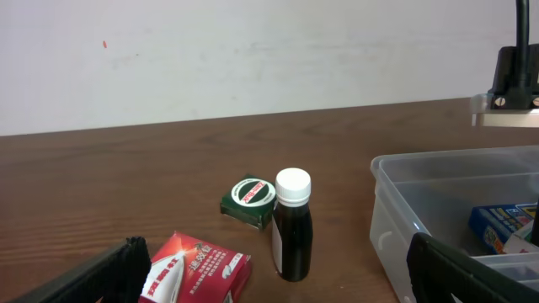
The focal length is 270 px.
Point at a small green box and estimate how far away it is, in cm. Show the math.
Pixel: (248, 202)
Edge pixels: (241, 220), (260, 178)
Apparent span = √((260 − 241)² + (220 − 178)²) = 46 px
Physical span ≈ 6.0 cm
Distance from the camera = focal length × physical span / apparent span = 270 × 6.0 / 46 = 35.2 cm
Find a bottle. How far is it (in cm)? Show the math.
Pixel: (292, 223)
Edge pixels: (272, 225), (312, 225)
Apparent span = 312 − 272 = 40 px
Physical span ≈ 3.6 cm
Distance from the camera = focal length × physical span / apparent span = 270 × 3.6 / 40 = 24.3 cm
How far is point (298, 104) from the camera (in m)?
0.614
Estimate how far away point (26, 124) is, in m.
0.554
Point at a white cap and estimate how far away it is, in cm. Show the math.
Pixel: (292, 182)
Edge pixels: (293, 168), (293, 206)
Apparent span = 206 − 168 = 38 px
Physical span ≈ 3.2 cm
Distance from the camera = focal length × physical span / apparent span = 270 × 3.2 / 38 = 22.7 cm
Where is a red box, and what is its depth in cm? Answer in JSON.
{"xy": [199, 273], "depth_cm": 24.0}
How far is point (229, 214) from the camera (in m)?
0.347
